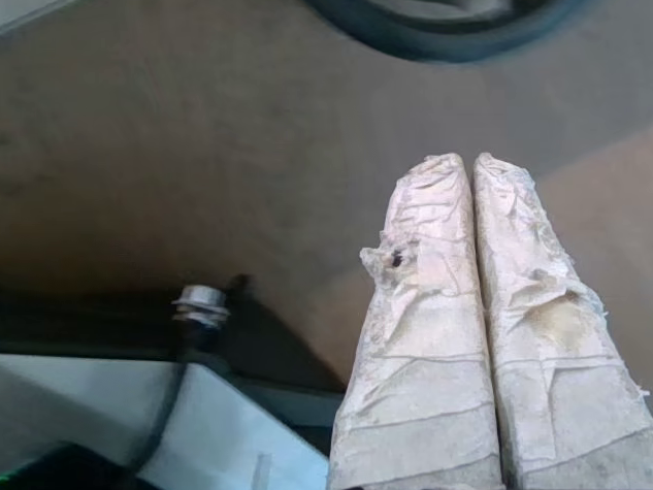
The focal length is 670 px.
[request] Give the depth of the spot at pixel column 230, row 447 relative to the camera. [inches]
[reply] I'd estimate 20.4 inches.
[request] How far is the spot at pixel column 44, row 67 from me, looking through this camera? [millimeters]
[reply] That's 627 millimeters.
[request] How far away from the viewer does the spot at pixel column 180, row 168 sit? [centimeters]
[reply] The camera is 68.0 centimeters from the spot at pixel column 180, row 168.
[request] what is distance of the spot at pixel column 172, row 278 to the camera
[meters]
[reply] The camera is 0.727 meters from the spot at pixel column 172, row 278.
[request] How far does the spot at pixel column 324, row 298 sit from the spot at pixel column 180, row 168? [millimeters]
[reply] Roughly 217 millimeters.
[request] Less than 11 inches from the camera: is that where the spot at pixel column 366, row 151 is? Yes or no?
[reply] no
